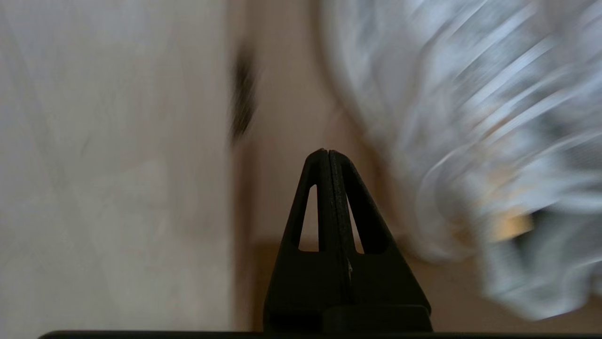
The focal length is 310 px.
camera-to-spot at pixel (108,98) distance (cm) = 21.5
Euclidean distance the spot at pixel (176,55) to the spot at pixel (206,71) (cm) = 2.2
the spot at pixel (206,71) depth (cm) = 21.8
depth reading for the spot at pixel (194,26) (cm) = 20.4
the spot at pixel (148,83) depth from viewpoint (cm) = 21.3
